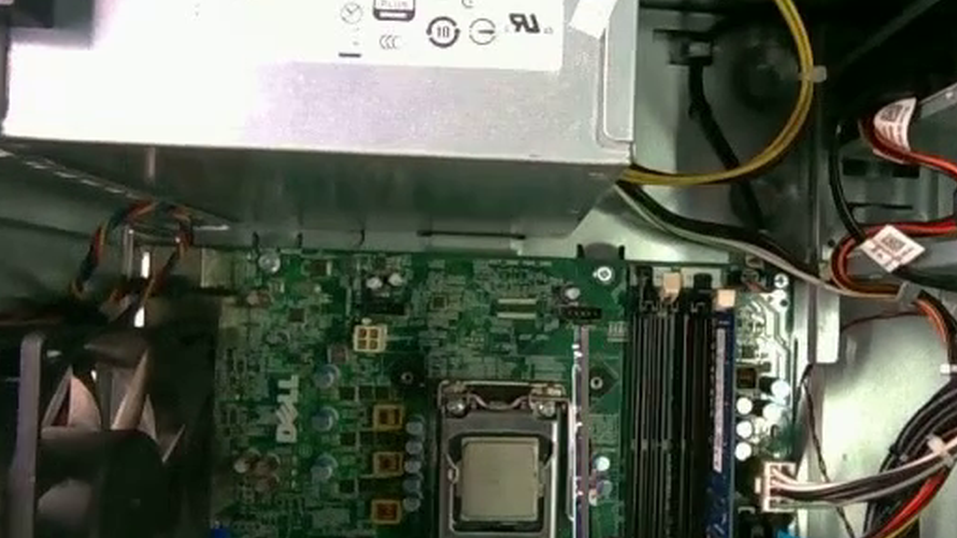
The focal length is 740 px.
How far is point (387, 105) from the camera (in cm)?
15.4
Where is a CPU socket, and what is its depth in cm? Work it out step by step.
Pixel: (499, 428)
Endpoints: (440, 467), (560, 469)
Size in pixels = sqrt((560 - 440)**2 + (469 - 467)**2) = 120 px
Actual size ~ 4.7 cm
Distance = focal length * actual size / size in pixels = 740 * 4.7 / 120 = 29.0 cm
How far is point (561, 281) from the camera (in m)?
0.298
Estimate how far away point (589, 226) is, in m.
0.309
